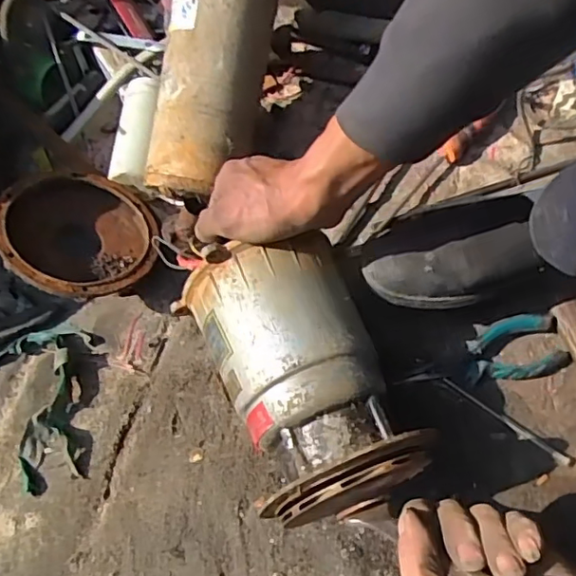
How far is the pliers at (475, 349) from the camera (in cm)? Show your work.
Edges: (399, 382), (570, 362)
Physical span parallel to the image plane ≈ 16.2 cm
Span in pixels = √((570 - 399)² + (382 - 362)²) = 172 px
Focal length ≈ 580 px
Distance from the camera = focal length × physical span / span in pixels = 580 × 16.2 / 172 = 54.6 cm
